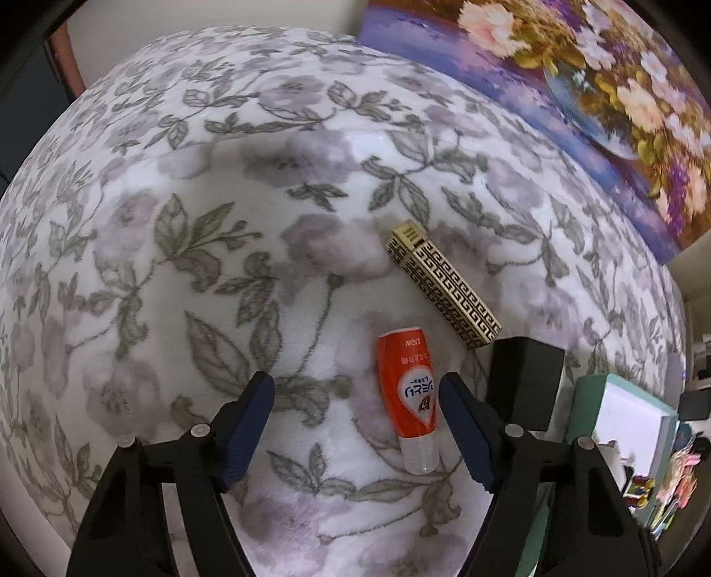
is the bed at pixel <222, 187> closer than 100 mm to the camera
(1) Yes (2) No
2
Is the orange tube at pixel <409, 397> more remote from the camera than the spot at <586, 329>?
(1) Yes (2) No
2
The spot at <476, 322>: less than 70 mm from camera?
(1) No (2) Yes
1
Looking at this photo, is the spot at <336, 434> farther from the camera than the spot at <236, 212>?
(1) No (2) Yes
1
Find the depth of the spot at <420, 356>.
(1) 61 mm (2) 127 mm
2
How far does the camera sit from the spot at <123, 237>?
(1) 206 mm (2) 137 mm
2
